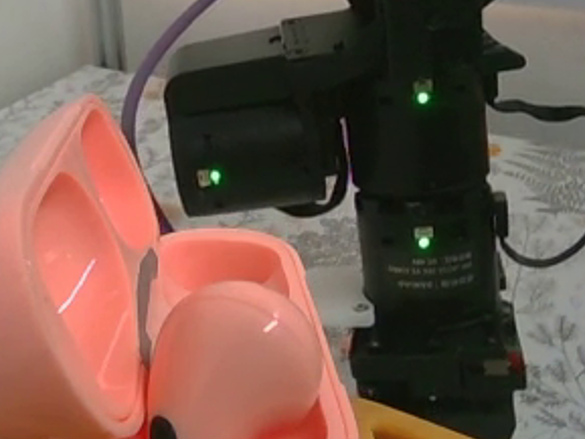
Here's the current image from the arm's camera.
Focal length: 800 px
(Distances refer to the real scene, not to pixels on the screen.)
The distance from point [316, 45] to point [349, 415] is 24.6 centimeters.
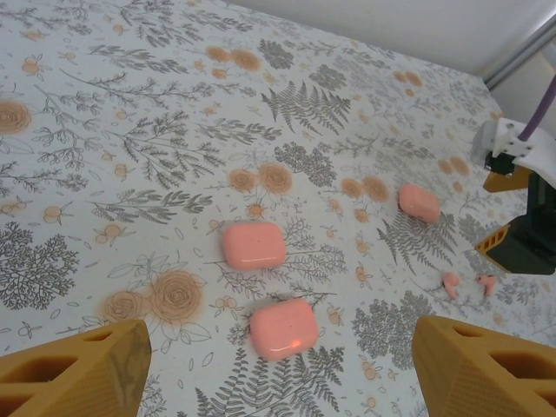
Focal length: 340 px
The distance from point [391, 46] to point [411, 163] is 34.3 centimeters.
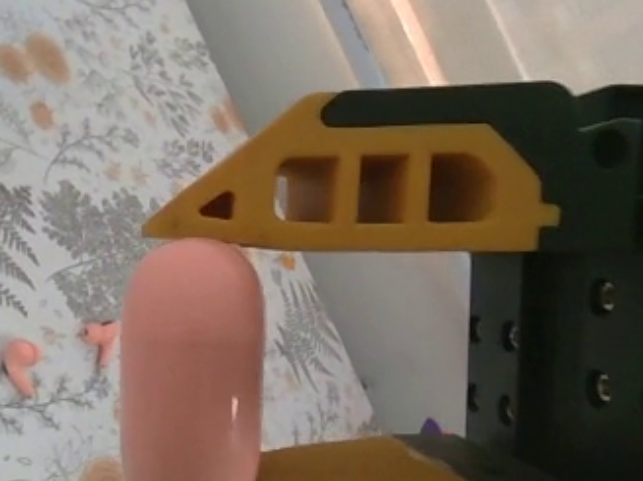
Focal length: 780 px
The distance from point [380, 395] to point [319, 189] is 77.5 centimeters.
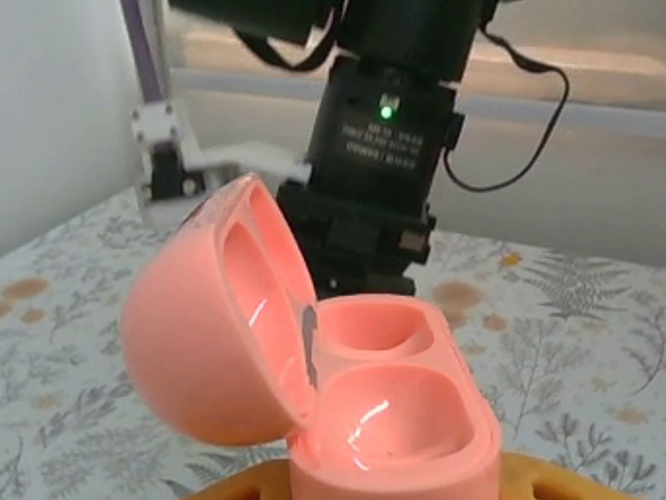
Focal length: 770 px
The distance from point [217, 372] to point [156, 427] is 50.2 centimeters.
